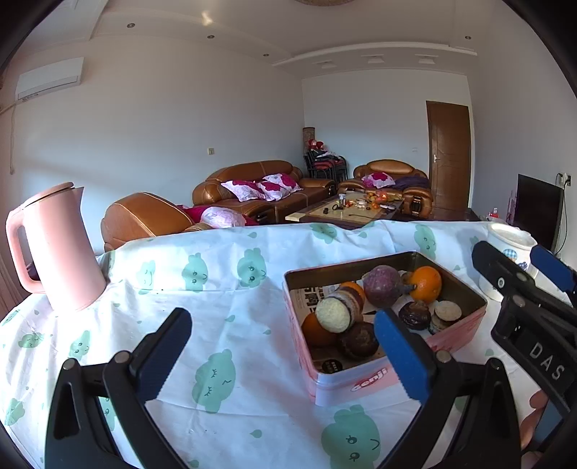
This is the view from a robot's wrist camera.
- point (x=462, y=248) compared to point (x=114, y=233), nearer: point (x=462, y=248)
- distance camera to point (x=168, y=93) (m): 1.90
- point (x=217, y=318) or point (x=232, y=412) in front: point (x=232, y=412)
- point (x=303, y=136) camera depth (m): 4.32
- 3D distance between point (x=168, y=93) and point (x=217, y=318) (m): 2.82
- point (x=271, y=209) camera distance (m): 2.33
